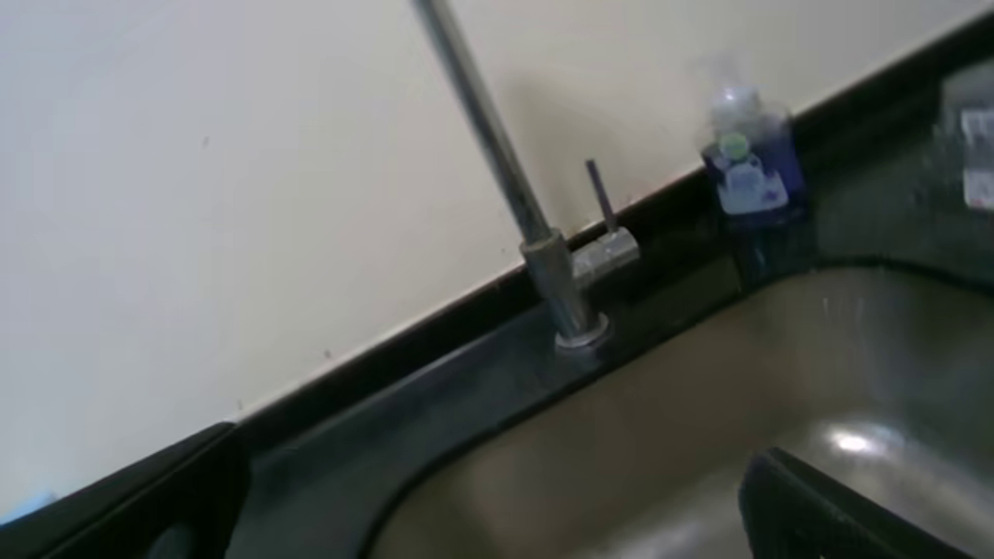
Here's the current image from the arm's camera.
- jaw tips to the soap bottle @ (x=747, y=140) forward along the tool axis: 29 cm.
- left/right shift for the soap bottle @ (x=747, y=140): Right by 15 cm.
